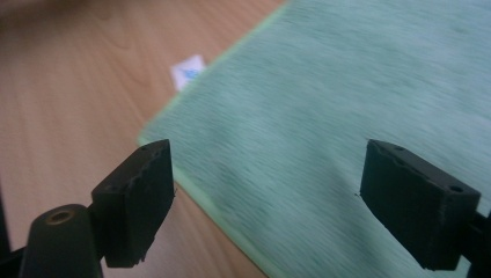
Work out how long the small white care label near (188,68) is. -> 24 mm
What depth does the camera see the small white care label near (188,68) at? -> 164 mm
